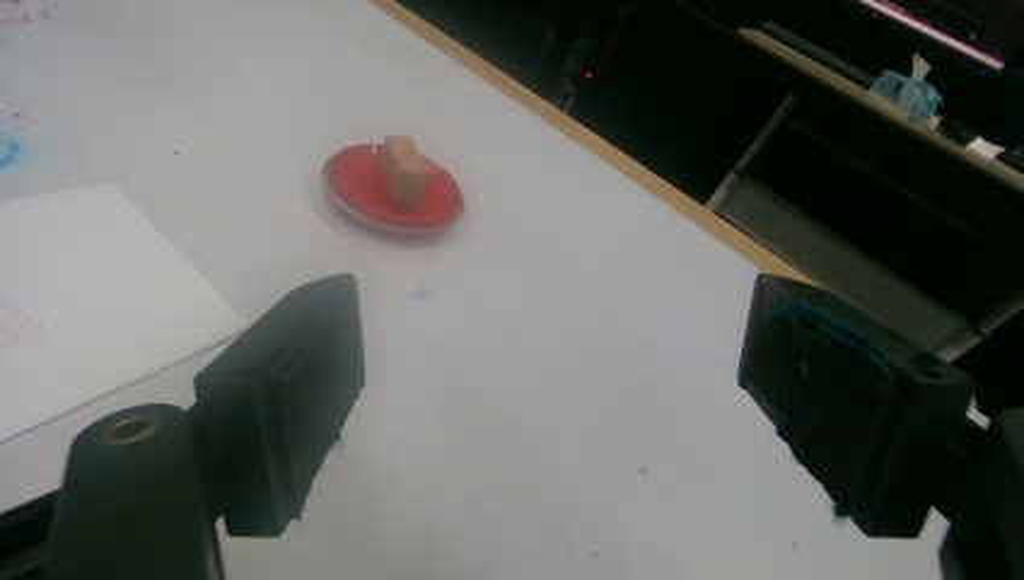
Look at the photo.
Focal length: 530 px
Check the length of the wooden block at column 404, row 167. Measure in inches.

1.5

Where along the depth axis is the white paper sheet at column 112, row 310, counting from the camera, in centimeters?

19.2

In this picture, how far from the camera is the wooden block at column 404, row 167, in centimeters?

26.7

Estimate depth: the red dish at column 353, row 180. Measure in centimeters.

28.5

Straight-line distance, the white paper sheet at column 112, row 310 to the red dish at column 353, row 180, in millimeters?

130

